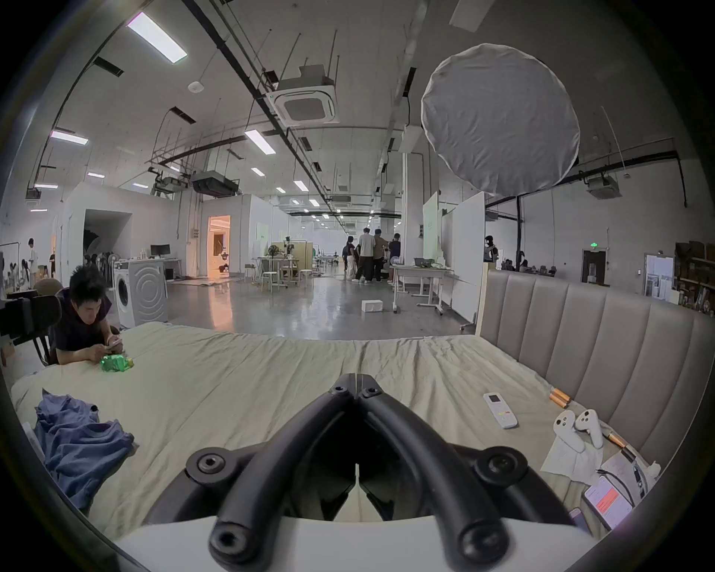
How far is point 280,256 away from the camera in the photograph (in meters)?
6.189

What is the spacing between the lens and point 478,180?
3.135ft

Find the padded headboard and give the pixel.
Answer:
(600, 341)

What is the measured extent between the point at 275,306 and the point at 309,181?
223.33 inches

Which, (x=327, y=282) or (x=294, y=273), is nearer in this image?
(x=327, y=282)

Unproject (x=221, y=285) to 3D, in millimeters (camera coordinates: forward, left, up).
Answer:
(5289, 3920, 32)

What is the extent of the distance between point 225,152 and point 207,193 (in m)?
1.506

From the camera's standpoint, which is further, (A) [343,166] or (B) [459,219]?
(A) [343,166]

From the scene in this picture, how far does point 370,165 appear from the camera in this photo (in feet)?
23.323

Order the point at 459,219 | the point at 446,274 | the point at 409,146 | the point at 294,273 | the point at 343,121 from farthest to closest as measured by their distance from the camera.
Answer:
1. the point at 294,273
2. the point at 343,121
3. the point at 409,146
4. the point at 446,274
5. the point at 459,219

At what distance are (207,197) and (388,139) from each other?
6.742 m

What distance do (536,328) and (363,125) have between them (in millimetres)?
6685

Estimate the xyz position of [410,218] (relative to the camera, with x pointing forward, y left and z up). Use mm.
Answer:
(5773, -1522, 1965)

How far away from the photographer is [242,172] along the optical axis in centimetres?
627.9

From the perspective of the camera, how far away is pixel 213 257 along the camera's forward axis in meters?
6.507

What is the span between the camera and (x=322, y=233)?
7.344 m

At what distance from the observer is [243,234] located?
639.8cm

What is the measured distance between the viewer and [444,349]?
2.735 ft
